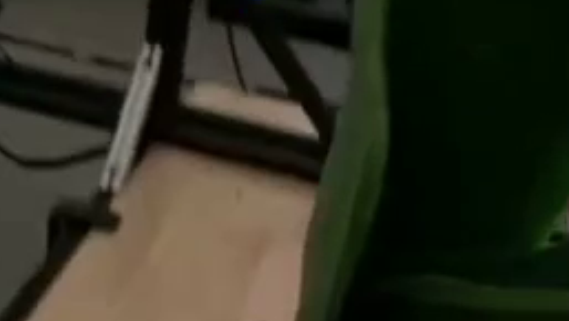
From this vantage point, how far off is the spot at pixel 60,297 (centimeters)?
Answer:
54 centimeters
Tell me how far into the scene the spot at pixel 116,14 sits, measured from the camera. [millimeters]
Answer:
3385 millimeters
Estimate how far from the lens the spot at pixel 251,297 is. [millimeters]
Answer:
582 millimeters
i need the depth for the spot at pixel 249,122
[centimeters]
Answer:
83 centimeters
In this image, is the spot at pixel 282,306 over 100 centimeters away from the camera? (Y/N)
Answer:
N
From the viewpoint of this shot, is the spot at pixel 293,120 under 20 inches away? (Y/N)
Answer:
N
